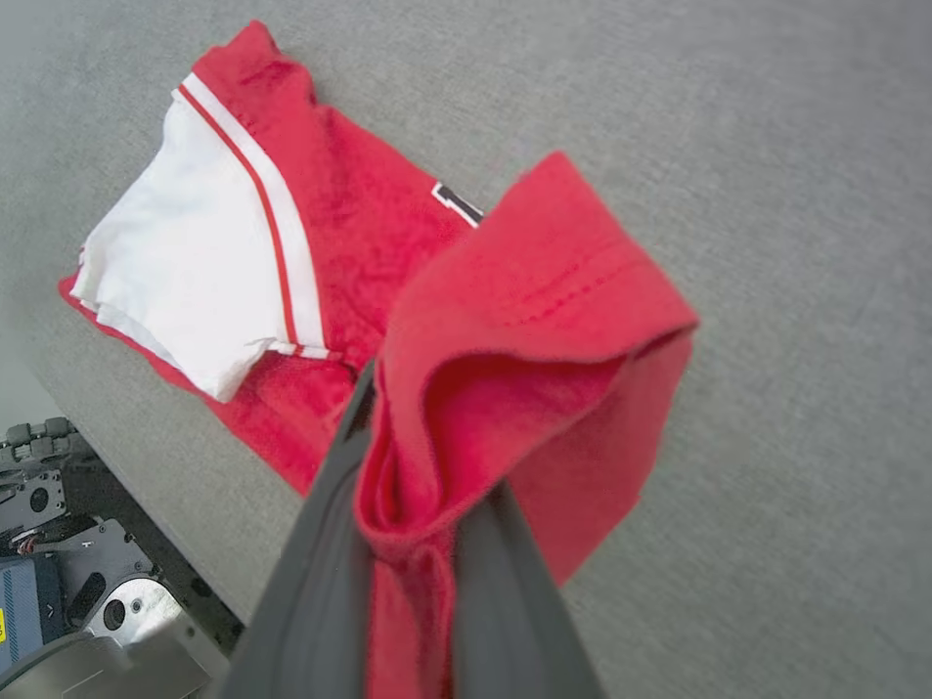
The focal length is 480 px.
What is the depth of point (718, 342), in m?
0.185
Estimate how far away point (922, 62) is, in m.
0.196
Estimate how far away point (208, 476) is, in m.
0.240
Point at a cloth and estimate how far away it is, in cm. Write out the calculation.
Position in the image: (277, 223)
Endpoints: (166, 380), (369, 133)
Span in the image = √((369 − 166)² + (380 − 133)²) = 320 px
Real span ≈ 16.4 cm
Depth = focal length × real span ÷ span in the image = 480 × 16.4 ÷ 320 = 24.6 cm
